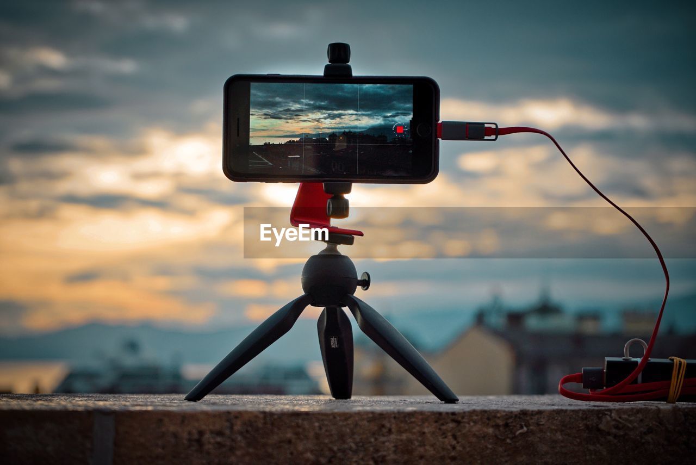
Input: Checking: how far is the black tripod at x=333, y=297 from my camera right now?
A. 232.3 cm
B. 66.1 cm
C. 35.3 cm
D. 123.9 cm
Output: B
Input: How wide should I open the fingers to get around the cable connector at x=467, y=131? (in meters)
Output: 0.012 m
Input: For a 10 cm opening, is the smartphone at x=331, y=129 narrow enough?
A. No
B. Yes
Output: B
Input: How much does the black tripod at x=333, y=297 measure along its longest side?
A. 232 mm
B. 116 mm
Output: A
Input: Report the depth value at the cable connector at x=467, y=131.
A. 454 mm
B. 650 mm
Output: B
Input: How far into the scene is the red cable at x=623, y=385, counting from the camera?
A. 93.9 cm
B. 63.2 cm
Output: B
